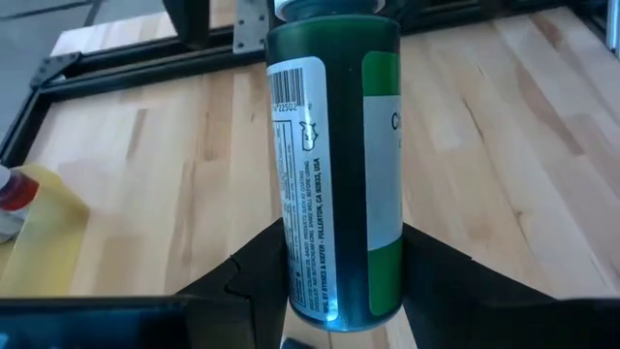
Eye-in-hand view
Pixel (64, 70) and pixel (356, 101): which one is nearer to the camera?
Pixel (356, 101) is the nearer one.

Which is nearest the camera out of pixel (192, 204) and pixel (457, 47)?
Pixel (192, 204) is closest.

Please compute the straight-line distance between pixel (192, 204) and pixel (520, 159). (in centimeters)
My estimate is 33.2 centimetres.

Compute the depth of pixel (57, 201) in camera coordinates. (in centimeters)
Roughly 29.5 centimetres.

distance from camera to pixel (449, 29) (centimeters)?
Depth: 41.3 centimetres.

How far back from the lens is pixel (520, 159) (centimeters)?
30.2 centimetres, roughly.

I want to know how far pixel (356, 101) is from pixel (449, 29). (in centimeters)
Just about 42.5 centimetres.

